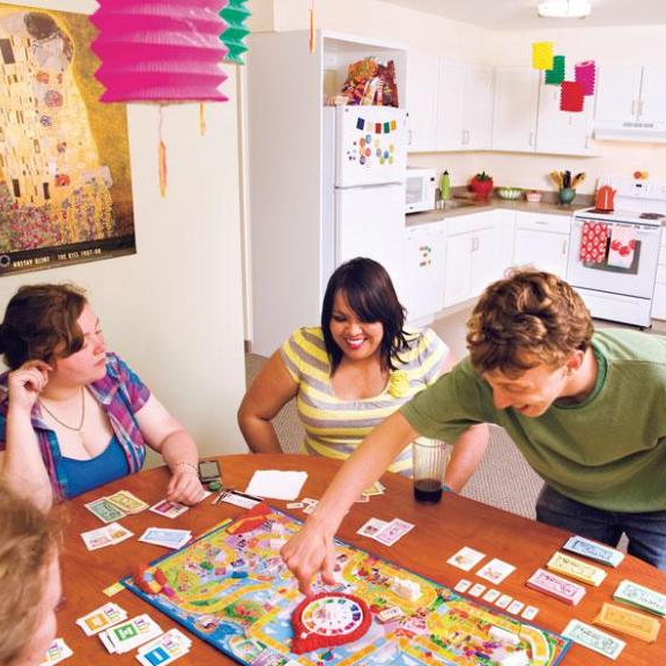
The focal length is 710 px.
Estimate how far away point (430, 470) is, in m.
1.715
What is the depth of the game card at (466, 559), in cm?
150.0
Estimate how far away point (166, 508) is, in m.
1.724
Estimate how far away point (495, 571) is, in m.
1.458
